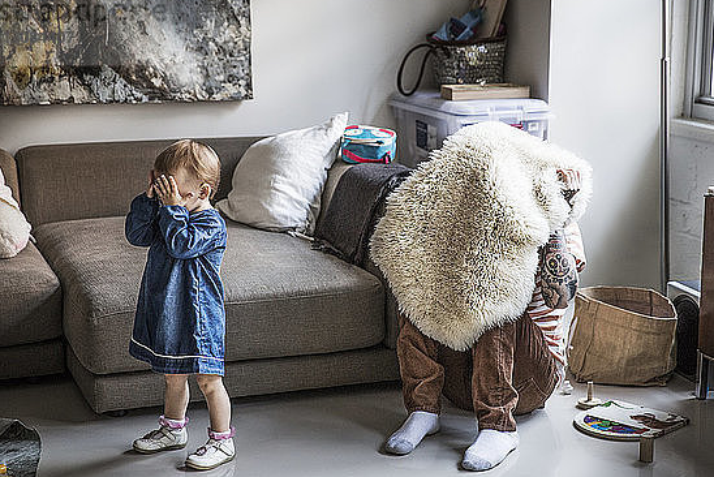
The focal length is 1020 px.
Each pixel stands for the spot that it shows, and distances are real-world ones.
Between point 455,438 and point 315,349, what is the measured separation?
53 cm

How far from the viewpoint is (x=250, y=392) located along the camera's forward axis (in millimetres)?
3189

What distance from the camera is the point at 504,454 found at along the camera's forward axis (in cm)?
281

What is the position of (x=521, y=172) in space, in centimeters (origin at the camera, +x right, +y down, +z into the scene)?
(47, -19, 291)

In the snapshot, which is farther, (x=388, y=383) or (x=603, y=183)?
(x=603, y=183)

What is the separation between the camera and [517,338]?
296cm

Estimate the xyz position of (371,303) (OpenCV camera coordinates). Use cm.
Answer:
(5, 21, 325)

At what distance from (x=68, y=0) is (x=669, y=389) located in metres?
2.63

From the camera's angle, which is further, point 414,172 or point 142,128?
point 142,128

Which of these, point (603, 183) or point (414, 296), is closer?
point (414, 296)

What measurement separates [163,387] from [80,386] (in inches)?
13.2

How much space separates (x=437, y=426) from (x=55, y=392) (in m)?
1.25

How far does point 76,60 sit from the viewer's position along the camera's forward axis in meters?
3.98

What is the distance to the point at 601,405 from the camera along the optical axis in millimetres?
3191

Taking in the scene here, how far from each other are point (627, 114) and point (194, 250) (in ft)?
7.19

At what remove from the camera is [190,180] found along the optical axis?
8.84 ft

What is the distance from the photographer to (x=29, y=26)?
3.91 m

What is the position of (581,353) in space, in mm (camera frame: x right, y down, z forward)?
(767, 394, 3477)

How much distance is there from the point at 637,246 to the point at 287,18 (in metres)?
1.75

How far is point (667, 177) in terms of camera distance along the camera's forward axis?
396cm

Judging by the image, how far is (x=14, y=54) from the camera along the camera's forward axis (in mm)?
3912
